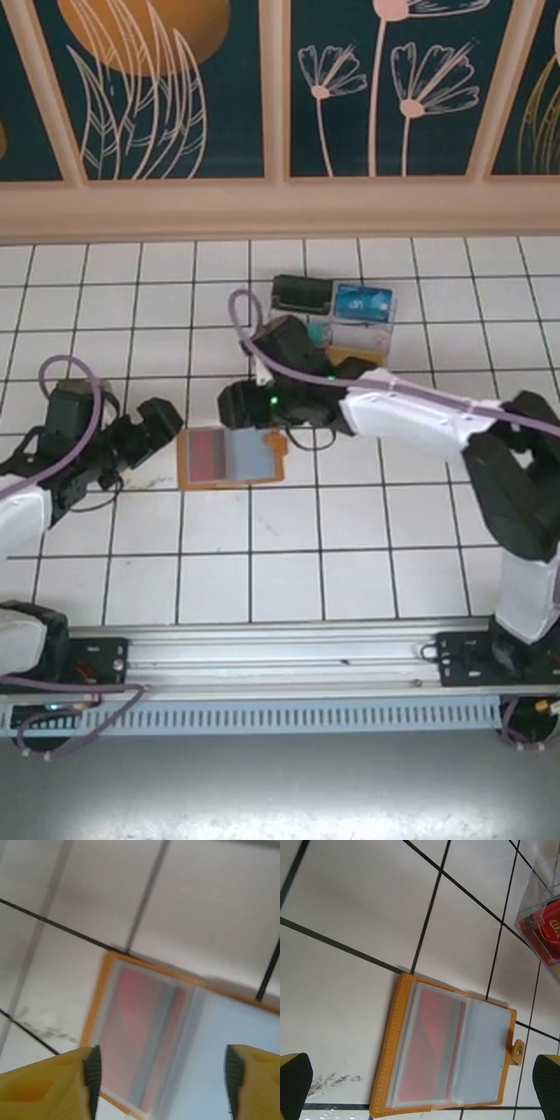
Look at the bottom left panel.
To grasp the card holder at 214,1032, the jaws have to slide right.
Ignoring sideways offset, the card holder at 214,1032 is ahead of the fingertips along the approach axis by 6.1 centimeters.
